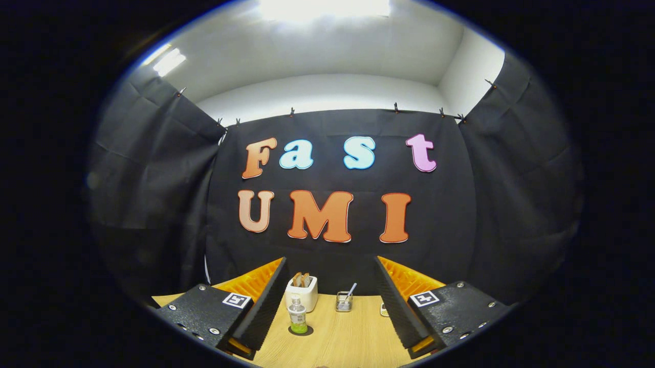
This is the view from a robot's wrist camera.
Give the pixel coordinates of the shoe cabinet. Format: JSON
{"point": null}

Estimate the distance between the camera and the white toaster. I need it in centimetres. Format: JSON
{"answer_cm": 55.5}

